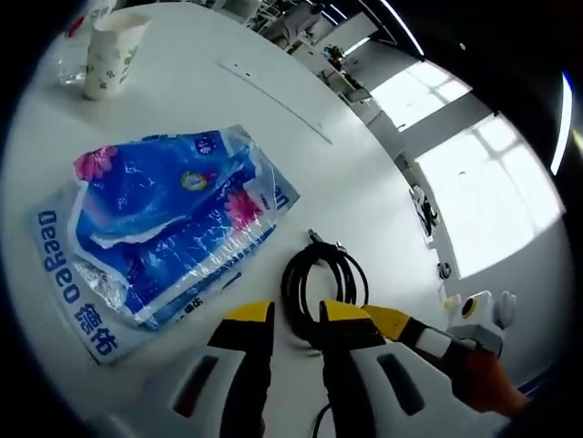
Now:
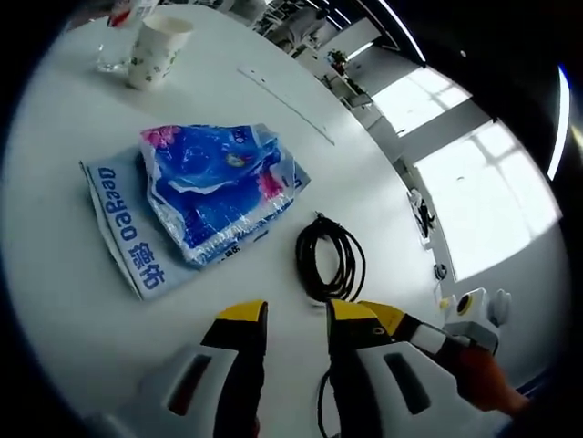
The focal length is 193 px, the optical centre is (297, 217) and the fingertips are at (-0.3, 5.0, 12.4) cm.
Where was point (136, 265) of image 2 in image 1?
[85, 330]
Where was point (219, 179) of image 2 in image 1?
[166, 216]
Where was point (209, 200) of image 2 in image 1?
[155, 245]
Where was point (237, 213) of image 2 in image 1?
[196, 256]
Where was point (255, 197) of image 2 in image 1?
[223, 229]
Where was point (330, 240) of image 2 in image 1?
[326, 265]
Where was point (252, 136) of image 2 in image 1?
[223, 143]
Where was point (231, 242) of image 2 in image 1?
[191, 295]
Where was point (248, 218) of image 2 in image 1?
[212, 260]
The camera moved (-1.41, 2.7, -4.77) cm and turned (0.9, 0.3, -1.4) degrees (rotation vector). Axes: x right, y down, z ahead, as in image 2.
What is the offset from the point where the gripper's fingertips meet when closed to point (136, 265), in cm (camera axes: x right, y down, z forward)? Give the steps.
In image 1: (85, 330)
Lens distortion: too large to triangulate
Depth ~ 8.1 cm
Right of the camera ~ -9.5 cm
Down from the camera ~ 2.9 cm
Offset = (right, down, depth) - fingertips = (-9.5, 2.9, 8.1) - (-0.3, 5.0, 12.4) = (-9.2, -2.1, -4.3) cm
Between the fingers? no
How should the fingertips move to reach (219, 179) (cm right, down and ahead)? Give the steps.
In image 1: (166, 216)
Lens distortion: too large to triangulate
Depth ~ 13.4 cm
Right of the camera ~ -5.8 cm
Down from the camera ~ -2.8 cm
Offset = (right, down, depth) - fingertips = (-5.8, -2.8, 13.4) - (-0.3, 5.0, 12.4) = (-5.5, -7.8, 1.0) cm
Between the fingers? no
